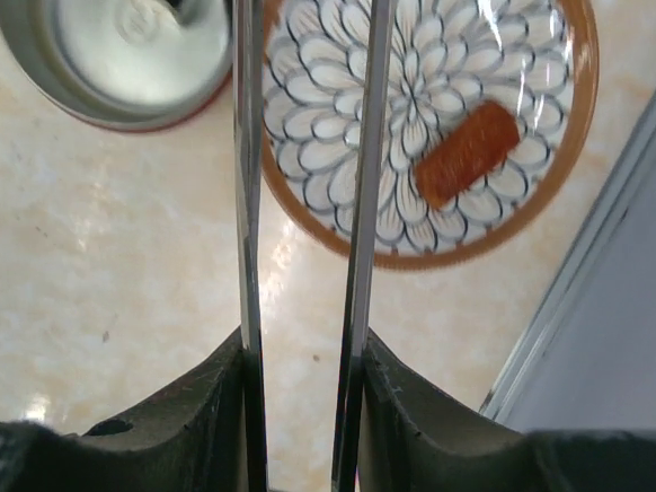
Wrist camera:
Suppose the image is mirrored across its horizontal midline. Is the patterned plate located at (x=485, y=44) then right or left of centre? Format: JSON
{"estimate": "right"}
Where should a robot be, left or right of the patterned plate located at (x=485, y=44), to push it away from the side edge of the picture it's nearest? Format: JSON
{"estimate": "right"}
